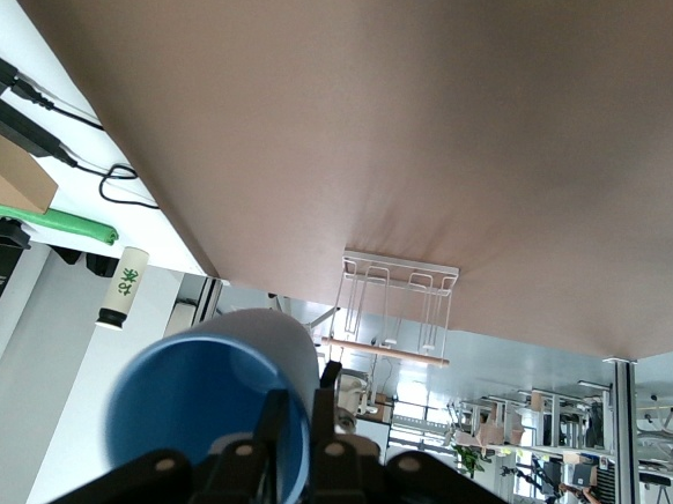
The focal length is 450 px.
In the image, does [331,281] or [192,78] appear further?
[331,281]

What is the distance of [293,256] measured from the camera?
98.4cm

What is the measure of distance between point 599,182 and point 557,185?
46 mm

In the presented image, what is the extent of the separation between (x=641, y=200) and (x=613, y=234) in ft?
0.319

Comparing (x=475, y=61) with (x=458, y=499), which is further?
(x=475, y=61)

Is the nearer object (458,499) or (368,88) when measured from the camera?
(458,499)

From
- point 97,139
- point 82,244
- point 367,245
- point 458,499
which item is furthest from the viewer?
point 82,244

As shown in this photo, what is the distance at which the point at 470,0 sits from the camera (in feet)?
1.177

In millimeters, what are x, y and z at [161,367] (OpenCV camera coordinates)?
(-72, 47, 182)

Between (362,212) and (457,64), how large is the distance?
34.1 centimetres

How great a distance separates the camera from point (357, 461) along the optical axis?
113 millimetres

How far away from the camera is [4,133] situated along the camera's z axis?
666 mm

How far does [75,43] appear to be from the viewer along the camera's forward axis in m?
0.492

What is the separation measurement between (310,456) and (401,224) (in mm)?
635

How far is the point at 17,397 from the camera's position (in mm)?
2102

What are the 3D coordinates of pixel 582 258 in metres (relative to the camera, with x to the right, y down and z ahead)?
(0.401, 0.010, 0.728)

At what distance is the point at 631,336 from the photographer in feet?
3.408

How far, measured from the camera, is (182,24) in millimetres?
441

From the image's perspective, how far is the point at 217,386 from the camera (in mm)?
209

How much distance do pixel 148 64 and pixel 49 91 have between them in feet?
0.627

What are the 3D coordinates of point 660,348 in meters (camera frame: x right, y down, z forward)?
(0.787, 0.235, 1.078)

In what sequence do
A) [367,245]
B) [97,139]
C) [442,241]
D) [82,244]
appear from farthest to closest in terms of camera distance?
[82,244]
[367,245]
[442,241]
[97,139]

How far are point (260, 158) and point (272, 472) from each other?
1.843 ft
